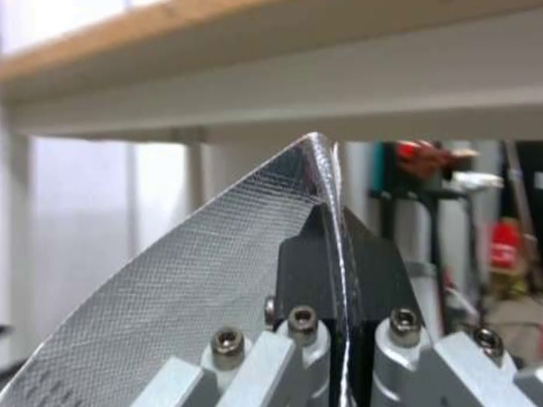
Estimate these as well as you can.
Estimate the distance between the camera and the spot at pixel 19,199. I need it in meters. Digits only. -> 0.82
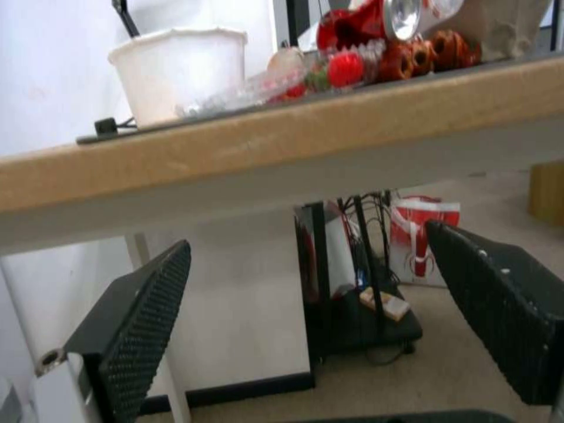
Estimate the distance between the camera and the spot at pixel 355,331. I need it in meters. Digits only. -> 1.10
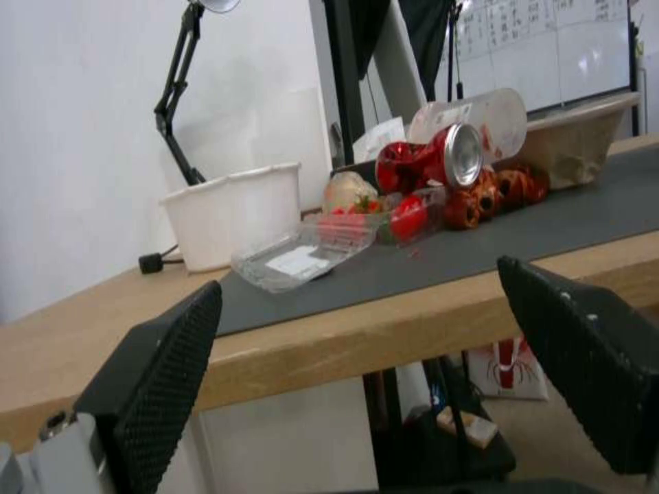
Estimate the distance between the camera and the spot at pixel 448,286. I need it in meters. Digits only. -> 0.22
